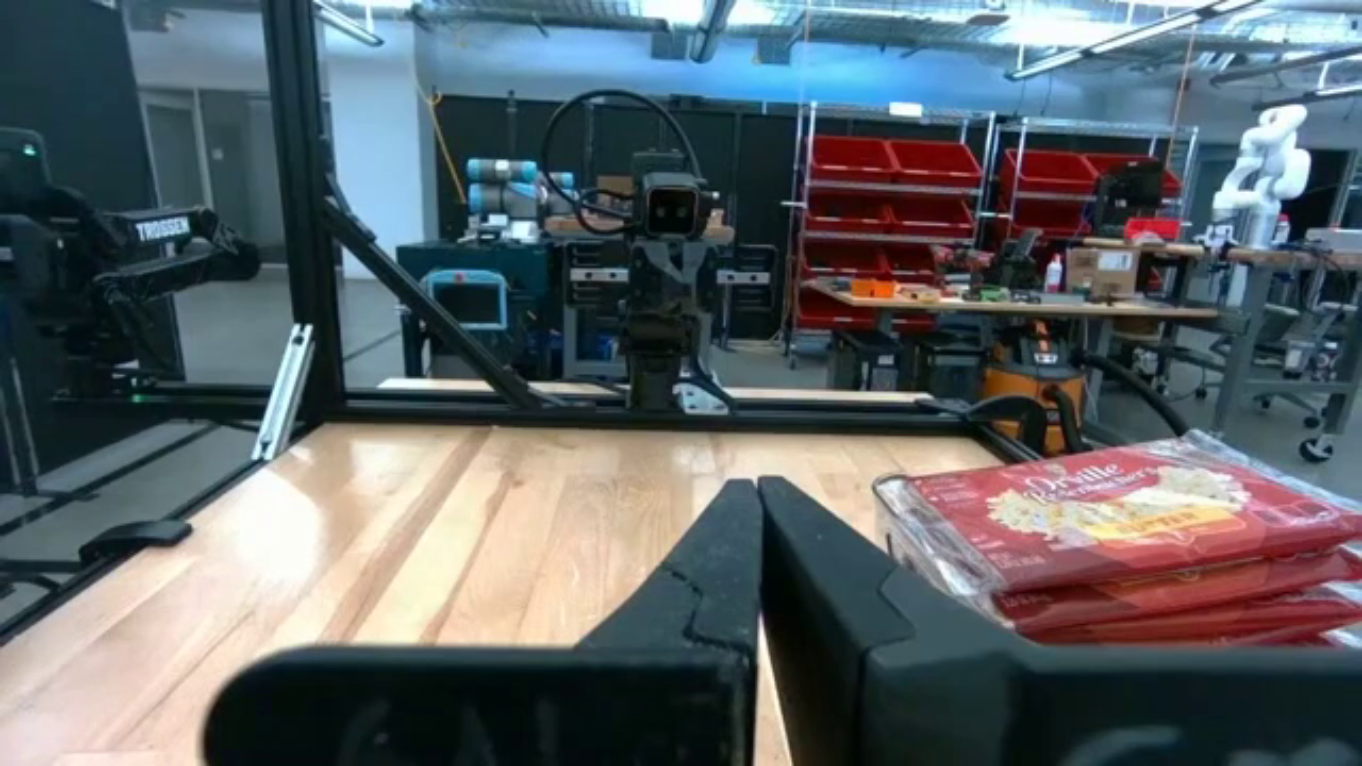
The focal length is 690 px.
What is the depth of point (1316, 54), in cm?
448.6
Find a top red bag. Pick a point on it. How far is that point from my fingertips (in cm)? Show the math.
Where the fingertips would meet: at (750, 503), depth ≈ 10.9 cm
Top red bag: at (1160, 507), depth ≈ 29.3 cm
Forward = object depth − fingertip depth = 29.3 − 10.9 = 18.4 cm
Right of the fingertips ≈ 19.5 cm
Down from the fingertips ≈ 3.4 cm
Distance = √(forward² + right² + down²) = √(18.4² + 19.5² + 3.4²) = 27.0 cm
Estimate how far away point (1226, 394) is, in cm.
318.7
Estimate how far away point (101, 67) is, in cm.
278.9
